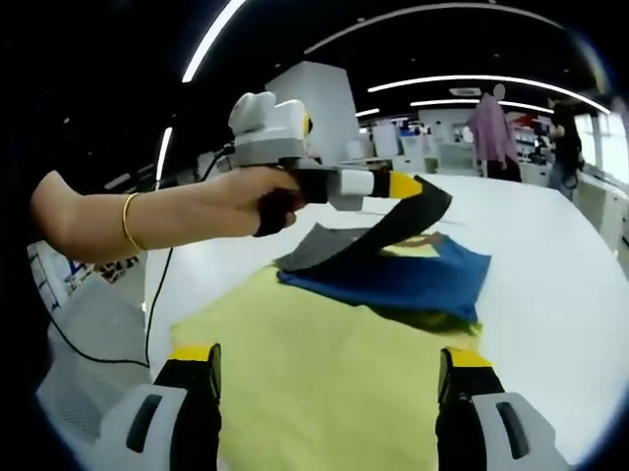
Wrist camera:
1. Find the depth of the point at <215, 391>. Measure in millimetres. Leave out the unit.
70
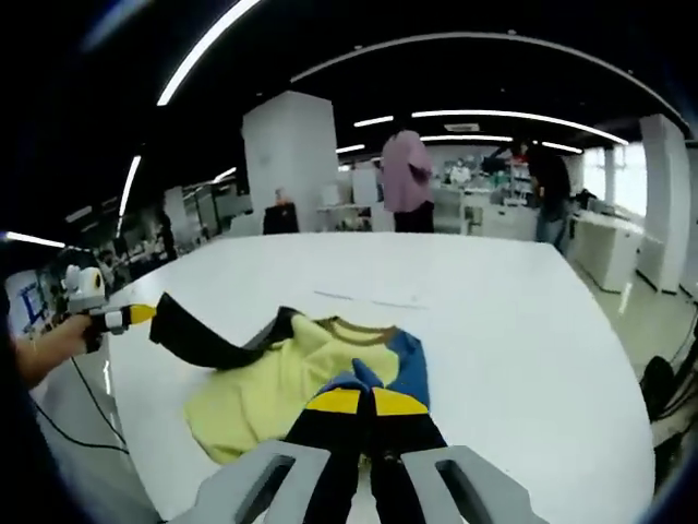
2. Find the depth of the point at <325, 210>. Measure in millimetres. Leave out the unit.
2831
